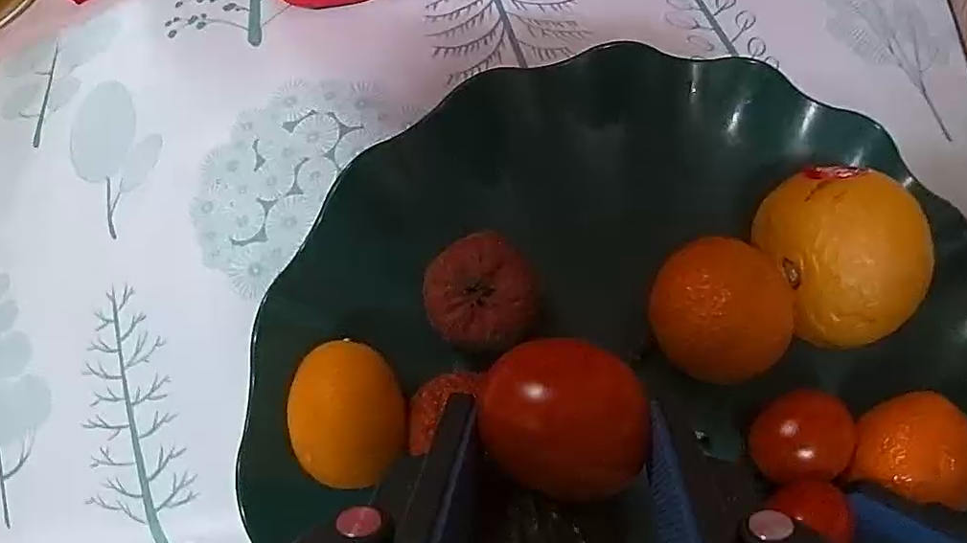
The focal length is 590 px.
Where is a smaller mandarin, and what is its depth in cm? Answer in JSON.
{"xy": [721, 308], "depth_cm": 13.9}
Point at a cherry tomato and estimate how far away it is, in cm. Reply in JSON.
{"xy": [564, 417], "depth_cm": 10.8}
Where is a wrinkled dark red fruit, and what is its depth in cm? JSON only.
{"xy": [478, 287], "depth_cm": 14.6}
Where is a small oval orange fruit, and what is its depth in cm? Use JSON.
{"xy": [344, 413], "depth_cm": 12.7}
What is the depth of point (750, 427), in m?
0.152
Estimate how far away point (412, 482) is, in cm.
9.3
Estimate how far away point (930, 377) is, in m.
0.168
